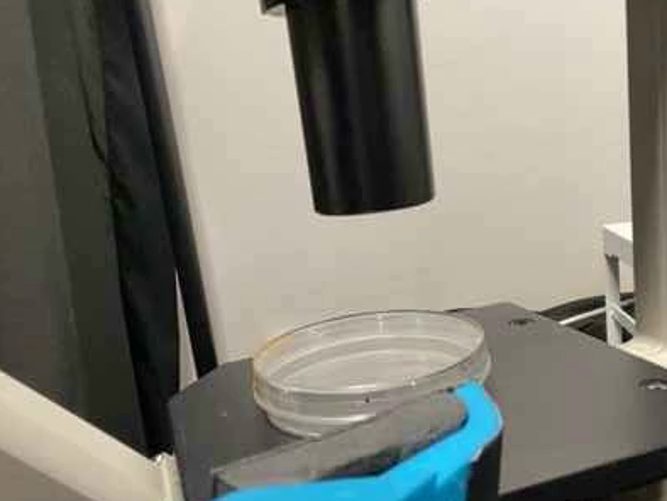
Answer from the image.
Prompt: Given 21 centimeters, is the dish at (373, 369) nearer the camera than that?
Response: no

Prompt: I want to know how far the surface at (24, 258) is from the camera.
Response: about 84.8 centimeters

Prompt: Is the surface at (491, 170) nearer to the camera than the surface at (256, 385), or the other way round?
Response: the surface at (256, 385)

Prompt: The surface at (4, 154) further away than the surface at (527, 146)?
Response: no

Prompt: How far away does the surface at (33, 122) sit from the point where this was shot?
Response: about 86.7 centimeters

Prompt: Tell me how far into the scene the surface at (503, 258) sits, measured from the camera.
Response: about 103.8 centimeters

